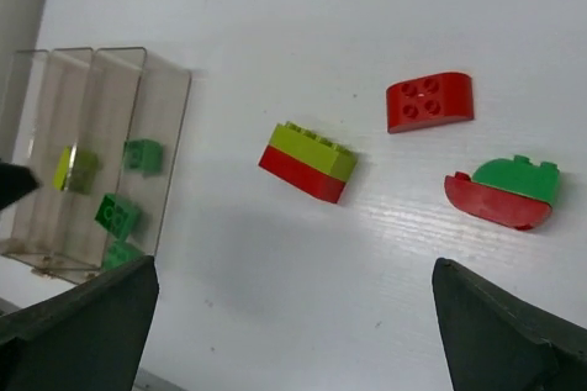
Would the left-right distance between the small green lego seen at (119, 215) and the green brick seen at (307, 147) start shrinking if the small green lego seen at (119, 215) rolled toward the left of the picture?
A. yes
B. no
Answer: B
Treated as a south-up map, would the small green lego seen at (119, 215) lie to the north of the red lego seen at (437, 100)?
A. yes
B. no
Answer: A
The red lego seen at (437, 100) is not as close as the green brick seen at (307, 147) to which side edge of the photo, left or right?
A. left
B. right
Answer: A
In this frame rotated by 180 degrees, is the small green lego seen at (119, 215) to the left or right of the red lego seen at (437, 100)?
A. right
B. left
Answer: A
